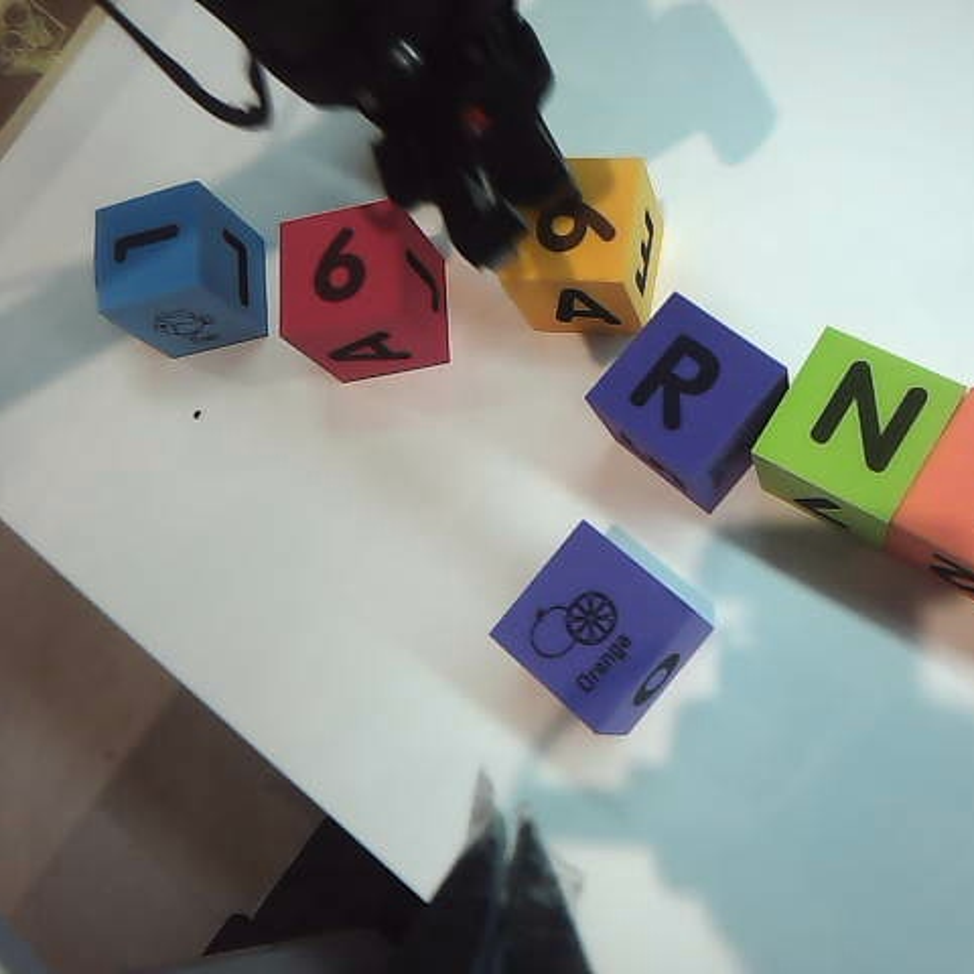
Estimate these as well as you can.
**Question:** In the direction the gripper is pointing, how far off is the red block near <364, 279>?
**Answer:** 29.5 cm

**Question:** Do you know how far the fingertips are from the green block near <859, 421>?
**Answer:** 24.1 cm

**Question:** left or right to line up w/ the red block near <364, 279>?
**Answer:** left

**Question:** what's the side-to-side gap from the fingers to the purple cube near <688, 396>
**Answer:** right: 3.8 cm

